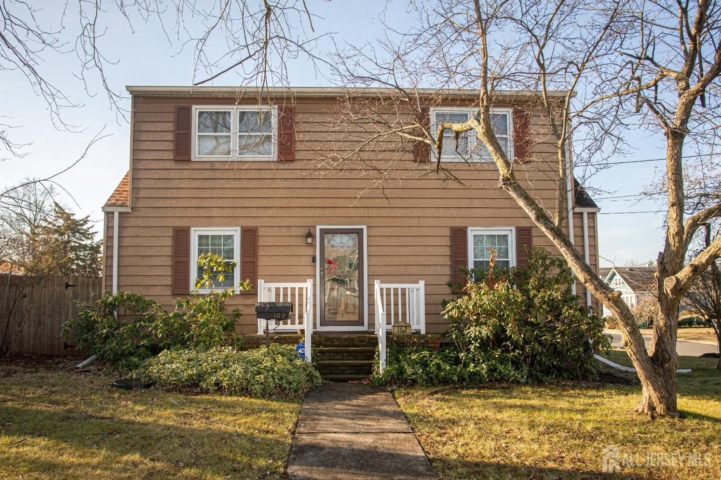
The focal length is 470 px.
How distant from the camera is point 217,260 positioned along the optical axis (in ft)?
26.5

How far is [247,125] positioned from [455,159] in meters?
4.28

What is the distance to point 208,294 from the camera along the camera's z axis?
343 inches

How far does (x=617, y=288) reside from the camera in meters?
41.4

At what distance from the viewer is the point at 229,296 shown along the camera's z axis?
8.84 meters

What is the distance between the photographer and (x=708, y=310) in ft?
32.3

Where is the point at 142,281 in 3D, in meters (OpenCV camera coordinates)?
(-4.17, 0.79, 9.09)

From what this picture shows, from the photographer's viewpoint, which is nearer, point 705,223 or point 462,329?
point 705,223

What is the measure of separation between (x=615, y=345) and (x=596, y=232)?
32.8 ft

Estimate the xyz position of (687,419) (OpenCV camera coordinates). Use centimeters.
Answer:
(379, 208, 550)

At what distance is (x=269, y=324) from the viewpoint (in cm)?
878

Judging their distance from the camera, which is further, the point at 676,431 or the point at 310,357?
the point at 310,357

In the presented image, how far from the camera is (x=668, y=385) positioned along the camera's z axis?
557 cm

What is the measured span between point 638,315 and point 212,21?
44.2 ft

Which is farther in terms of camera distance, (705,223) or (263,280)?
(263,280)

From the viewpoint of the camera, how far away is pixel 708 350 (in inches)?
595

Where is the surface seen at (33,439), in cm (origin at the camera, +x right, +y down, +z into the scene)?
(-307, 187, 444)

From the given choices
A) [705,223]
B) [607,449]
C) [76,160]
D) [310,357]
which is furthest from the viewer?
[310,357]

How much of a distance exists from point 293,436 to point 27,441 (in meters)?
2.44

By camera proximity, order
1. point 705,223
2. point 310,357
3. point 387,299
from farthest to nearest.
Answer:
point 387,299
point 310,357
point 705,223

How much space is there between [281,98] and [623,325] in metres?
7.10

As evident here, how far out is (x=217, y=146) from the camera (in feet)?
31.2

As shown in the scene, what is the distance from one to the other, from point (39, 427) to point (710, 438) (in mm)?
6871
